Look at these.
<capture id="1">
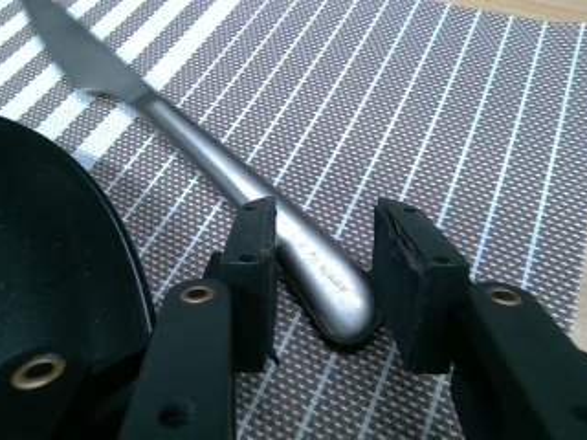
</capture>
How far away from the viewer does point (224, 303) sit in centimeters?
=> 6.6 cm
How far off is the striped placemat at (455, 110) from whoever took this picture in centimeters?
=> 13.9 cm
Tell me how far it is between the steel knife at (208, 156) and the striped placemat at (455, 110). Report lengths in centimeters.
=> 8.7 cm
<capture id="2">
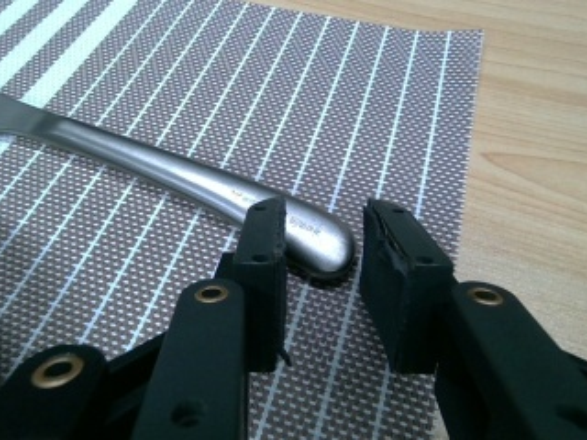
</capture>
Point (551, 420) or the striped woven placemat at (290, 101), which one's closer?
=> point (551, 420)
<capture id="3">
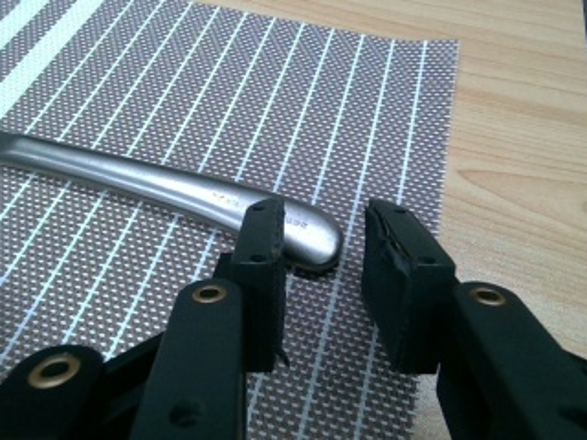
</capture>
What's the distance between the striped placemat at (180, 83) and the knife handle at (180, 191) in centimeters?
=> 5.4 cm
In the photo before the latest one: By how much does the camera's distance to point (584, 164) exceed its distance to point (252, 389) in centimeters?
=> 3.4 cm
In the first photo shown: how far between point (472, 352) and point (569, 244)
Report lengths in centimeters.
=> 6.8 cm
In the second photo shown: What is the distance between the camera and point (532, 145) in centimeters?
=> 13.5 cm
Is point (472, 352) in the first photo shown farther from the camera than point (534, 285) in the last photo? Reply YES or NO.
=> NO
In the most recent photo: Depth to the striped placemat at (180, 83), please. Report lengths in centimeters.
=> 15.0 cm
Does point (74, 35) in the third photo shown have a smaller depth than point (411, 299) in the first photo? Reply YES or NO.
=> NO
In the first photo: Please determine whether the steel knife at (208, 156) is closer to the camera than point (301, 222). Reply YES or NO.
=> NO
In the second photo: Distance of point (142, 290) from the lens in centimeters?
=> 11.0 cm
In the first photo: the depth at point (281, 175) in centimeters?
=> 13.1 cm
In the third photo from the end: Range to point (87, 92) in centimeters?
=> 15.9 cm
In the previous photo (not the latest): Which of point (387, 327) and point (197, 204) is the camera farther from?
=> point (197, 204)
